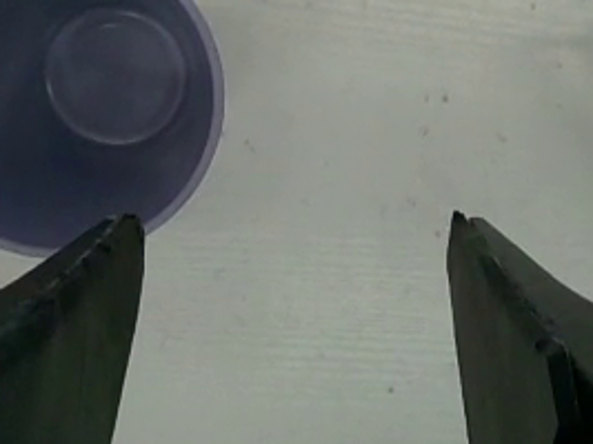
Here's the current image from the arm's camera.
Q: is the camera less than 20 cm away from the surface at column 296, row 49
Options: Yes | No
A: No
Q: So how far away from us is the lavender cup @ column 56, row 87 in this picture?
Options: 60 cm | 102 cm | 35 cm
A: 35 cm
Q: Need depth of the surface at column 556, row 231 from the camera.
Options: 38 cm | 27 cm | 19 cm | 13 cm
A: 38 cm
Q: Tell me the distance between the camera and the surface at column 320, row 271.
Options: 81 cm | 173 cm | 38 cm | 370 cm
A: 38 cm
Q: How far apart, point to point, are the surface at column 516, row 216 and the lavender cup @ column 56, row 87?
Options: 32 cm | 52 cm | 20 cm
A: 20 cm
